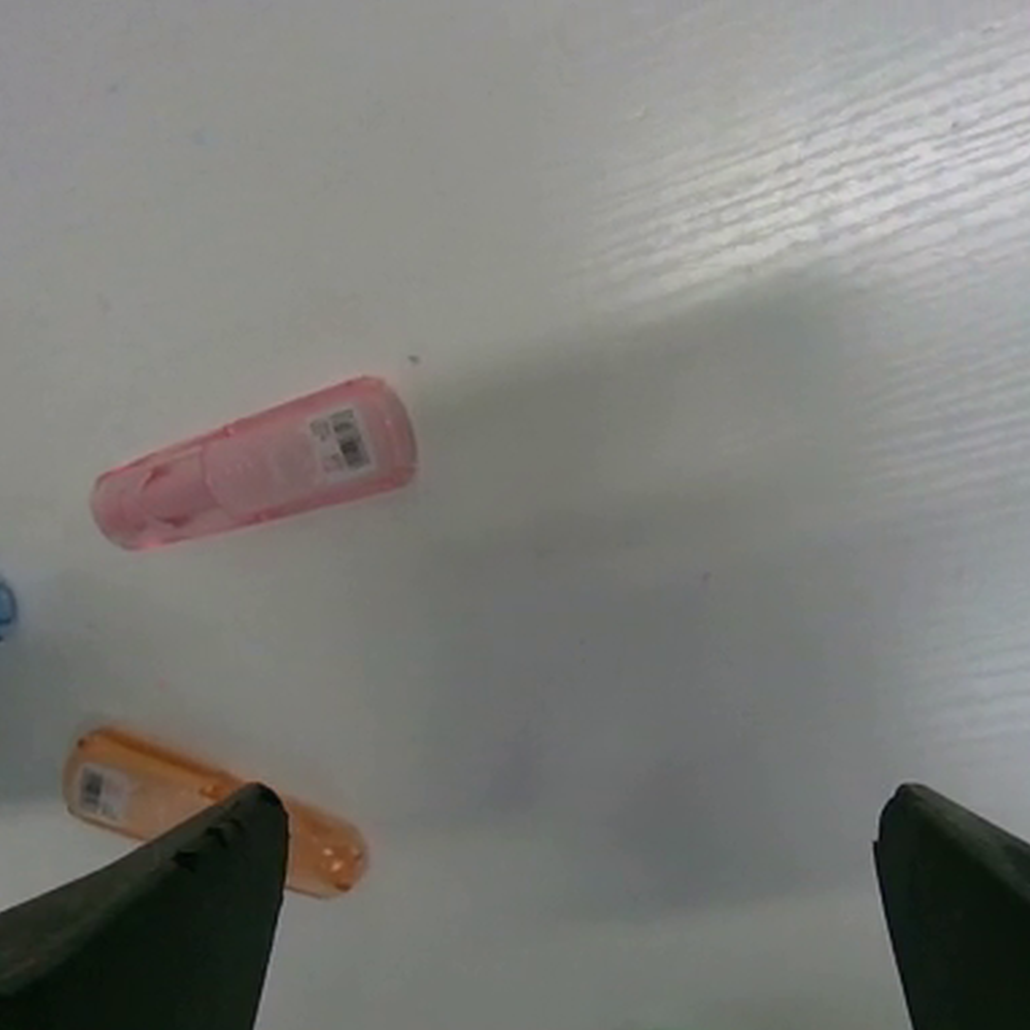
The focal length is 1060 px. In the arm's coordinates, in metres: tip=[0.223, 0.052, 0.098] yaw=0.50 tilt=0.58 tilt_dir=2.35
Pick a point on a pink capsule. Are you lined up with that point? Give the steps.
Pink capsule: pixel (330, 446)
Spot straight below the gripper: (666, 608)
Gap right in the image ≈ -0.075 m
Gap up in the image ≈ 0.039 m
Image right, in the arm's axes = (cos(yaw), sin(yaw)) = (cos(0.50), sin(0.50)) = (0.878, 0.479)
Image up, in the arm's axes = (-sin(yaw), cos(yaw)) = (-0.479, 0.878)
Move = gap right × image right + gap up × image up = -0.075 × (0.878, 0.479) + 0.039 × (-0.479, 0.878) = (-0.085, -0.002) m
Target = tip + move = (0.223, 0.052) + (-0.085, -0.002) = (0.138, 0.050) m
Distance to move = √((-0.085)² + (-0.002)²) = 0.085 m
Lined up (within 0.02 m)? 0.085 ≥ 0.02, so no
